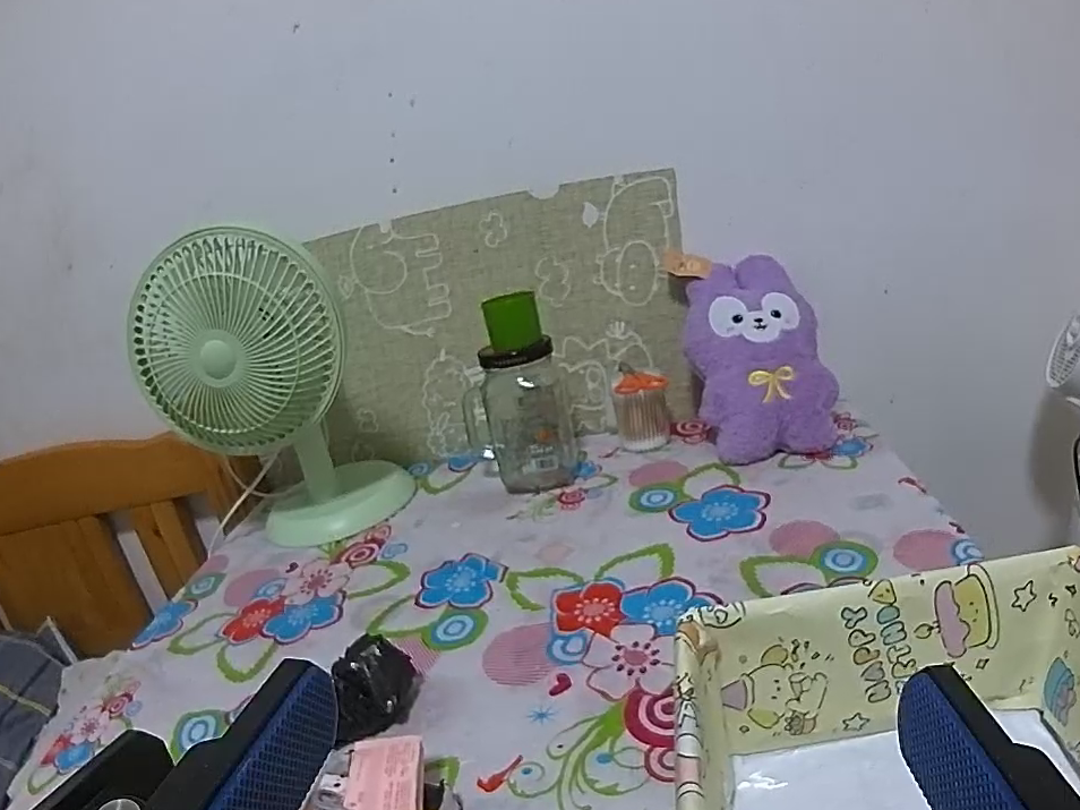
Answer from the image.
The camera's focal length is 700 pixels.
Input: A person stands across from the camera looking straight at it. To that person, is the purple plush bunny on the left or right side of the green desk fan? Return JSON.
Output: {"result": "left"}
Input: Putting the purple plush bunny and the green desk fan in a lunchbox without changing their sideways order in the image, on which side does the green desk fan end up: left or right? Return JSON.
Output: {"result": "left"}
